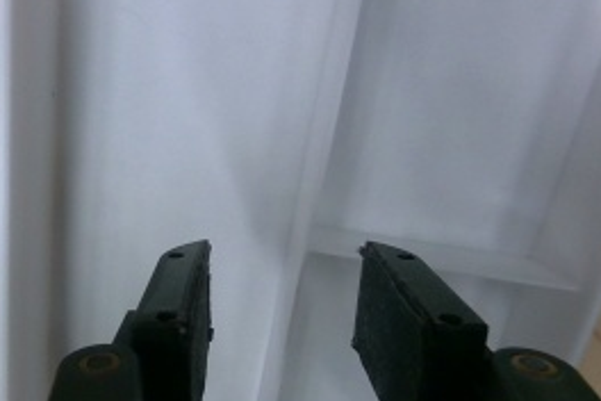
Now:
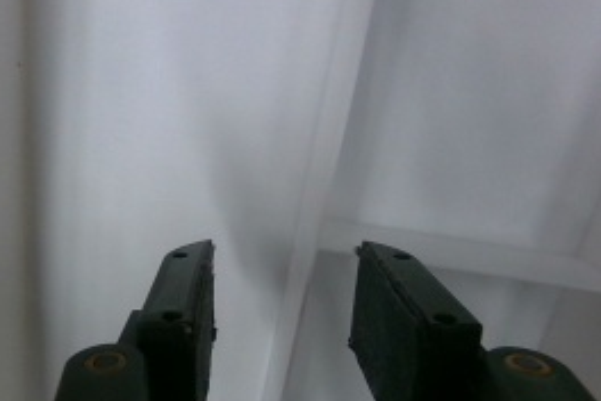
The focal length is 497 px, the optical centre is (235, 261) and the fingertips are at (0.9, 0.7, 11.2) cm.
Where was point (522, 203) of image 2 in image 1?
[484, 211]
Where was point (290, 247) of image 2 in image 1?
[286, 248]
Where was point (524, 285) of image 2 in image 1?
[487, 283]
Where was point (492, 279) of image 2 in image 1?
[461, 277]
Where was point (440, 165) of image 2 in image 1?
[415, 176]
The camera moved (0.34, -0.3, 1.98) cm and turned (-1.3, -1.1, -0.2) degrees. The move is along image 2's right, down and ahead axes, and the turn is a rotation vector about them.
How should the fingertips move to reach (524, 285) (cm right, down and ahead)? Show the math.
In image 1: (487, 283)
Lens distortion: small
Without the rotation = (487, 283) rotated by (1.3, 1.1, 0.2) degrees = (499, 273)
Shift in x = 499 − 524 = -25 px
Pixels from centre = 499 − 235 = 264 px
Depth = (focal length × move right − pixels from centre × move ahead) / shift = (497 × 0.34 − 264 × 1.98) / (-25) = (168.98 − 522.72) / (-25) = -353.74 / (-25) = 14.1 cm
Right of the camera = (x − centre x) × depth / focal length = (524 − 235) × 14.1 / 497 = 8.2 cm
Down from the camera = (y − centre y) × depth / focal length = (285 − 261) × 14.1 / 497 = 0.7 cm
From the fingertips = (right, down, depth) − fingertips = (8.2, 0.7, 14.1) − (0.9, 0.7, 11.2) = (7.3, 0.0, 2.9) cm
Between the fingers? no
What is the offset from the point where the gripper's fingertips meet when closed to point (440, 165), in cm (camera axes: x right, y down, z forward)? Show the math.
In image 1: (415, 176)
Lens distortion: small, but the point shifts too little to triangulate reliably
Depth by eye ≈ 12.7 cm
Right of the camera = (x − centre x) × depth / focal length = (440 − 235) × 12.7 / 497 = 5.2 cm
Down from the camera = (y − centre y) × depth / focal length = (165 − 261) × 12.7 / 497 = -2.5 cm
From the fingertips = (right, down, depth) − fingertips = (5.2, -2.5, 12.7) − (0.9, 0.7, 11.2) = (4.3, -3.2, 1.5) cm
Between the fingers? no
